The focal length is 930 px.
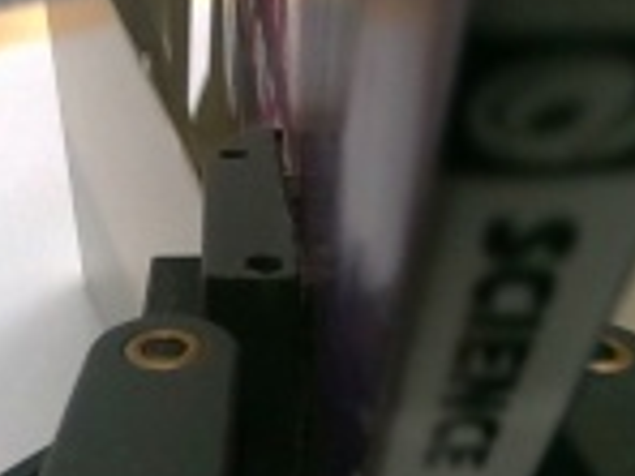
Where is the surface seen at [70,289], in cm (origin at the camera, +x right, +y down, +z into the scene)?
(-8.7, 1.8, 32.5)

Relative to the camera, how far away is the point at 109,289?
0.28 meters

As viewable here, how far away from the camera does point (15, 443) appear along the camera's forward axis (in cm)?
29.0

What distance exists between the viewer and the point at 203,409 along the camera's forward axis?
0.229ft

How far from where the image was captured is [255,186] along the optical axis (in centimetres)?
10.8

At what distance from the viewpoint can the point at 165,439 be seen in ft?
0.22

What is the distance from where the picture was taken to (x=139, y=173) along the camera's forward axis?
7.20 inches

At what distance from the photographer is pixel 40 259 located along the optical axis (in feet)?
1.09

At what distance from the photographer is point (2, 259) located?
0.33 m

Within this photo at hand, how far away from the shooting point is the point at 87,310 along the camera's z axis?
12.63 inches
